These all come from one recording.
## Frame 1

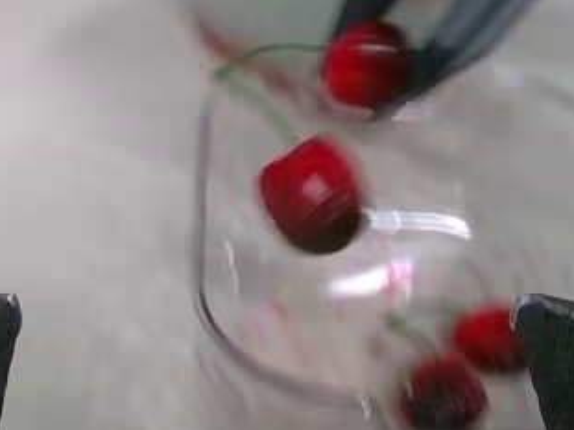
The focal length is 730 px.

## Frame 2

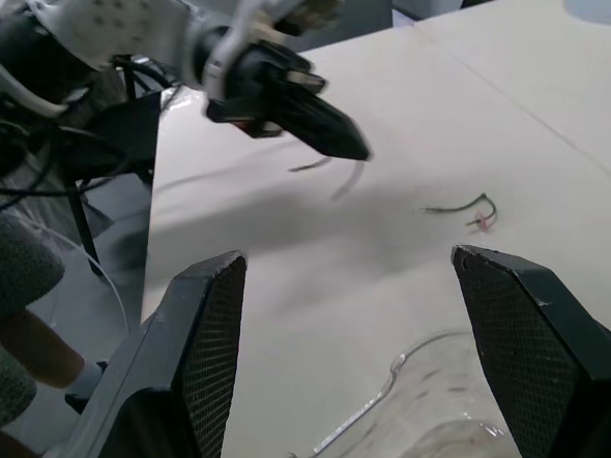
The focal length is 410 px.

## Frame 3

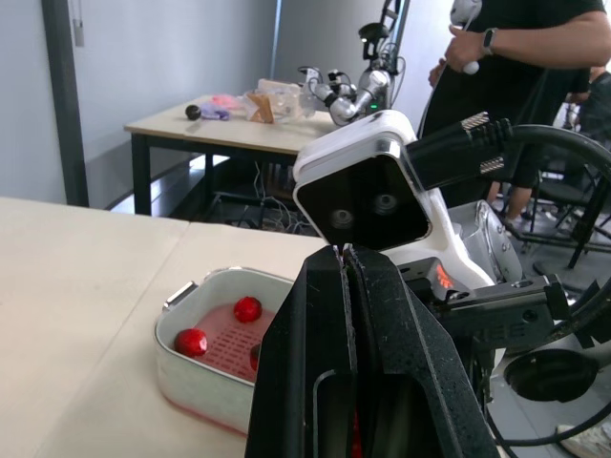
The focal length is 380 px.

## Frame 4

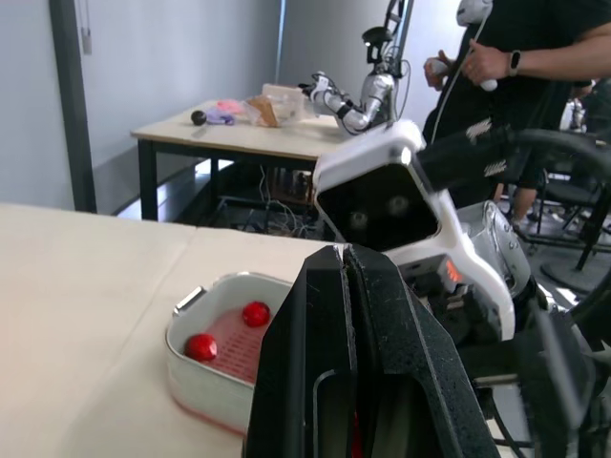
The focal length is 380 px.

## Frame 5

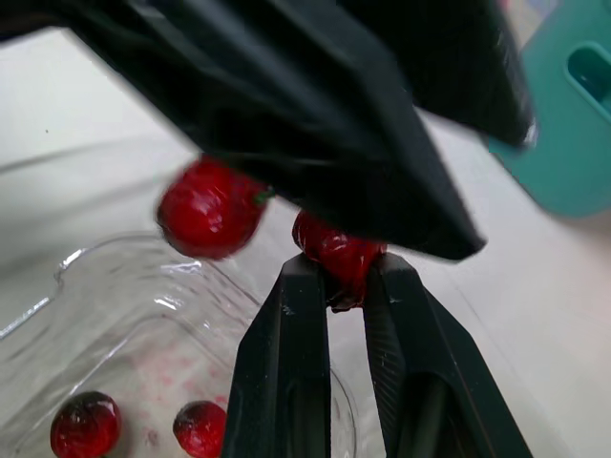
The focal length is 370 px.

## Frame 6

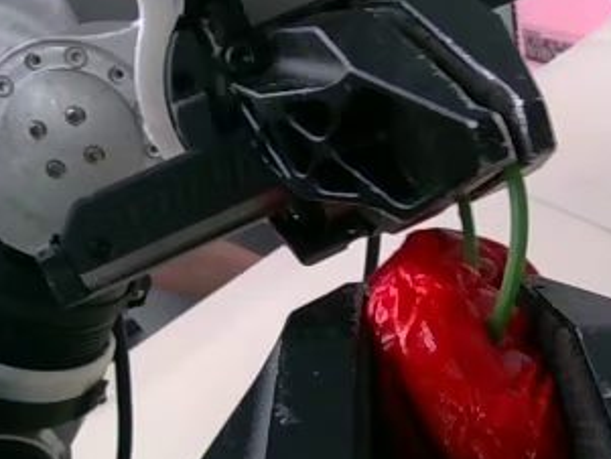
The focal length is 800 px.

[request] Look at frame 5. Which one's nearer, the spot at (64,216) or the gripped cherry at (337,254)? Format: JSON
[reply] {"result": "gripped cherry at (337,254)"}
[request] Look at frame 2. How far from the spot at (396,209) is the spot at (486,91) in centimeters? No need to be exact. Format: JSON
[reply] {"result_cm": 22}
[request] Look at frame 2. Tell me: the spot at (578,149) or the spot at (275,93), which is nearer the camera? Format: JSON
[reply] {"result": "spot at (275,93)"}
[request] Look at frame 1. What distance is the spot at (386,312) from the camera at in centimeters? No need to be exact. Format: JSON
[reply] {"result_cm": 30}
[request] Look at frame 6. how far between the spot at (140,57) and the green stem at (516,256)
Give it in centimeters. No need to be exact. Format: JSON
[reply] {"result_cm": 9}
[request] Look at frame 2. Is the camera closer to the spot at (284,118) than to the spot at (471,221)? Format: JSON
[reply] {"result": true}
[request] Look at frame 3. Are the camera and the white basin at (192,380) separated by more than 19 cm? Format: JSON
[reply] {"result": true}
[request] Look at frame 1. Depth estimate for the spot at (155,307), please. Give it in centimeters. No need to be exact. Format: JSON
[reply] {"result_cm": 28}
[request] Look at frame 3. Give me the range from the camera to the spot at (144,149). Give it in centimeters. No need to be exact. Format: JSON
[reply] {"result_cm": 122}
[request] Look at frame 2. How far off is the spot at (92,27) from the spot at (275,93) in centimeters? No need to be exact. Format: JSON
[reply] {"result_cm": 13}
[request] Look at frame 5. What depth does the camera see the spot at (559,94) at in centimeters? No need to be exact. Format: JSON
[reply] {"result_cm": 28}
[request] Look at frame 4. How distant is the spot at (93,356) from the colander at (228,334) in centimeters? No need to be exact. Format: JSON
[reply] {"result_cm": 14}
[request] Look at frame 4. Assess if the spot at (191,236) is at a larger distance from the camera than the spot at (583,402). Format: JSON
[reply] {"result": true}
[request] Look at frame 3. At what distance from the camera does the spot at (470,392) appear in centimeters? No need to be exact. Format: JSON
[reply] {"result_cm": 6}
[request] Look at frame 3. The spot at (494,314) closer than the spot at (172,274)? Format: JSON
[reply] {"result": true}
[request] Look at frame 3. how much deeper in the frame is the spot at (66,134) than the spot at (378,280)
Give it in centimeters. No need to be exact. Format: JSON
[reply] {"result_cm": 98}
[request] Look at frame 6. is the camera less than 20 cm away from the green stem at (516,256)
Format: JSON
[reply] {"result": true}
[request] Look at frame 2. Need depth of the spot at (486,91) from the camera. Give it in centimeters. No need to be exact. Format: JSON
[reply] {"result_cm": 45}
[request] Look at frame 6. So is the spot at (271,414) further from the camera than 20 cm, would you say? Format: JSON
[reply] {"result": false}
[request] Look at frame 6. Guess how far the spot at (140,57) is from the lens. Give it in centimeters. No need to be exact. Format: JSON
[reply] {"result_cm": 15}
